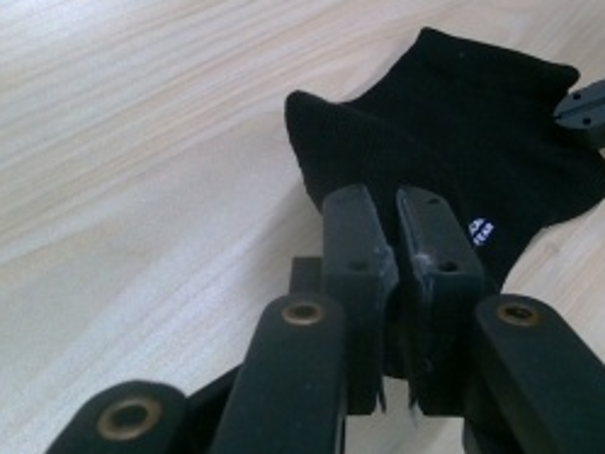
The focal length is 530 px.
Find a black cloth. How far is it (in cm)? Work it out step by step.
Position in the image: (450, 129)
Endpoints: (351, 102), (597, 201)
Apparent span = sqrt((597 - 351)**2 + (201 - 102)**2) = 265 px
True span ~ 10.9 cm
Depth = focal length * true span / apparent span = 530 * 10.9 / 265 = 21.8 cm
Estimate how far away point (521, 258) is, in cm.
19.9
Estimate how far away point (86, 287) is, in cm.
15.9
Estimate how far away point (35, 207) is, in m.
0.17
